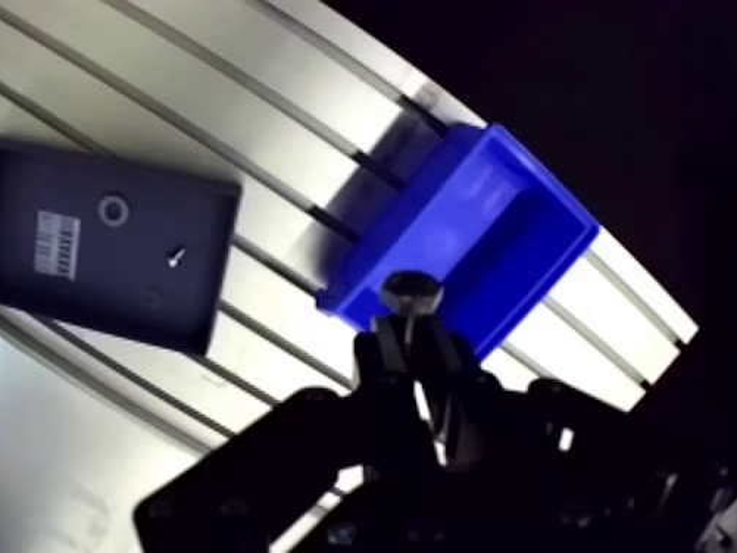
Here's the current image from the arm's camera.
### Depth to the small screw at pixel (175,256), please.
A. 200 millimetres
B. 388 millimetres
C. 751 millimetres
B

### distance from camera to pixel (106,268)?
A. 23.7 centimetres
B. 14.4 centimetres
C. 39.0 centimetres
C

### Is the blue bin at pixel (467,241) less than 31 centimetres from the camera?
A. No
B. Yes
A

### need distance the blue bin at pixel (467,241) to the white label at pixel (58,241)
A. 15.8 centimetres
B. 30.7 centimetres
B

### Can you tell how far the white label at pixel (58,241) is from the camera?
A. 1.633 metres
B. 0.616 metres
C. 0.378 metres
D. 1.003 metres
C

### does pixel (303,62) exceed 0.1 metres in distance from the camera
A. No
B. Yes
B

